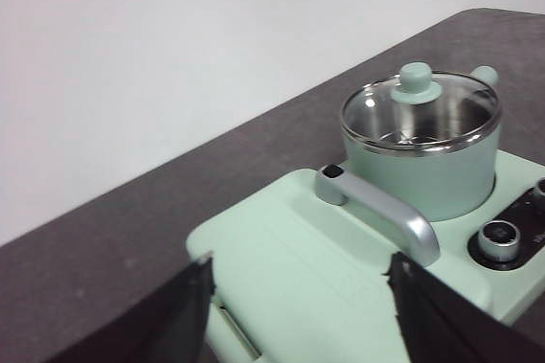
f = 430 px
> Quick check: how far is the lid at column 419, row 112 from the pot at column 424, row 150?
Roughly 6.6 centimetres in a straight line.
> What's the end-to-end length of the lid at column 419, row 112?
15.3 centimetres or so.
